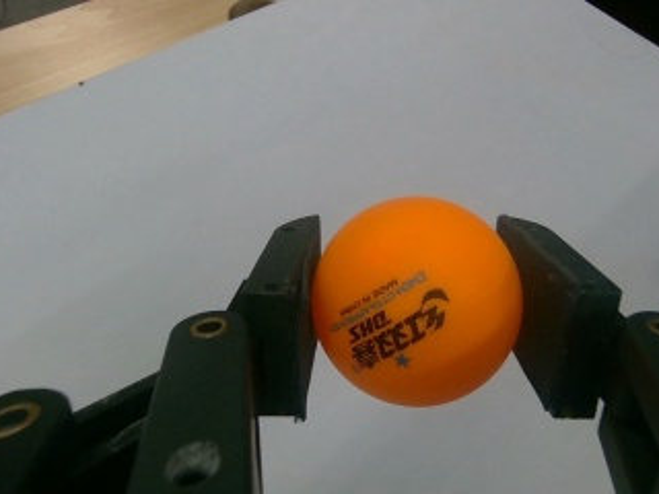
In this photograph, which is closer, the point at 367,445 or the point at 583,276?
the point at 583,276

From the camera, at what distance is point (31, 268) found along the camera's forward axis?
0.23m

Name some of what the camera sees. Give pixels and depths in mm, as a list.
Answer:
- orange ball (417, 303): 78 mm

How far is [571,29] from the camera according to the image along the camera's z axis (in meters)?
0.36

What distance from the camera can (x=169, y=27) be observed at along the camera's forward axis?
1.168 ft

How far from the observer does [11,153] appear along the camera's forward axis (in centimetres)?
26.0

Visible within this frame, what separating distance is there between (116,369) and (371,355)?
16.7 centimetres

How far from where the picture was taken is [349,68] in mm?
318

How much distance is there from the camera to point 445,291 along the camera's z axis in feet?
0.25

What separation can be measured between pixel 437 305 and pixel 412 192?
0.656 ft

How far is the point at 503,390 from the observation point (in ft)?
0.71

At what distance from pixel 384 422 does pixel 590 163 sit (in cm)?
22.7

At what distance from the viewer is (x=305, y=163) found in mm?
273

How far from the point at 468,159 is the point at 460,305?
0.758 feet

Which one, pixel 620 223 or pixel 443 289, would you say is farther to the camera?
pixel 620 223

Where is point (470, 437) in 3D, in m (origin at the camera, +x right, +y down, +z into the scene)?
(0.066, 0.089, 0.204)

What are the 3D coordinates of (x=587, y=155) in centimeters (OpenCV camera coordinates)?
(18.1, -6.4, 29.8)

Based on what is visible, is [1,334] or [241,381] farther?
[1,334]
